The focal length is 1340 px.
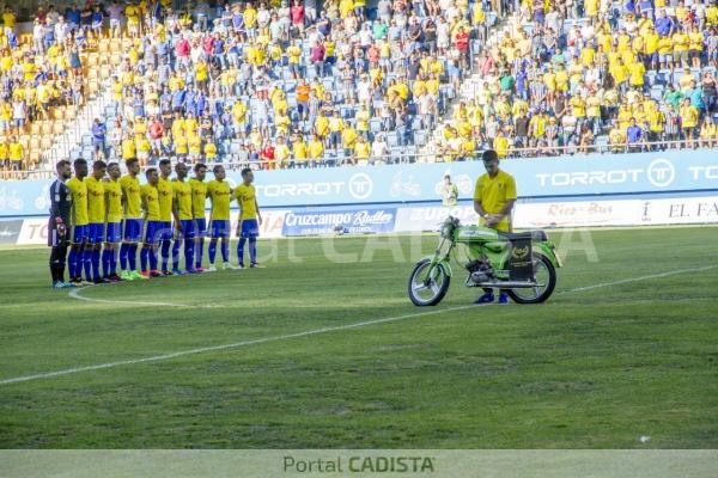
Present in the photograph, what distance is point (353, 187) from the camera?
40.9 metres

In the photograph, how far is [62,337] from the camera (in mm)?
15172

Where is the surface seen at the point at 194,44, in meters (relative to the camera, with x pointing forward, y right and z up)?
(48.56, -5.95, 7.03)

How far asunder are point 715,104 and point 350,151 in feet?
37.8

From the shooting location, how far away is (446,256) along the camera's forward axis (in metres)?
16.8

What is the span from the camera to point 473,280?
16.9 m

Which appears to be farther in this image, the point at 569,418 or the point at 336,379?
the point at 336,379

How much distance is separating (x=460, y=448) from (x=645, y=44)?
32.2 m

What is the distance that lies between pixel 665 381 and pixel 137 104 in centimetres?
4003

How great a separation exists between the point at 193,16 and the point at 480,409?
43.0 m

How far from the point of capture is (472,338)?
1320 centimetres

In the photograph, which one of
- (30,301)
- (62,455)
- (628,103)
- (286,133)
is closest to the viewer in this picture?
(62,455)

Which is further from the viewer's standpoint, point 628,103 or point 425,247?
point 628,103

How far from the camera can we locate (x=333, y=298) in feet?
62.4

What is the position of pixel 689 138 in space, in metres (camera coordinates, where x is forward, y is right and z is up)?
(36.94, 9.10, 2.78)

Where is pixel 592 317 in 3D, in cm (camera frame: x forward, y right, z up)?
(1480, 258, -86)

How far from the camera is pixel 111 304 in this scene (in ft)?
65.2

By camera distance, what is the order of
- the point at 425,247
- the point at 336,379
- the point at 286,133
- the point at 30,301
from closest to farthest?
the point at 336,379 → the point at 30,301 → the point at 425,247 → the point at 286,133

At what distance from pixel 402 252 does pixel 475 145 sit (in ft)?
34.7

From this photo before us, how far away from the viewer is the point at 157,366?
12.1 m

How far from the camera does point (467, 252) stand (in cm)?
1733

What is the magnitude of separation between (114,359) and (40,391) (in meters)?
2.03

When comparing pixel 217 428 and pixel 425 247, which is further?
pixel 425 247
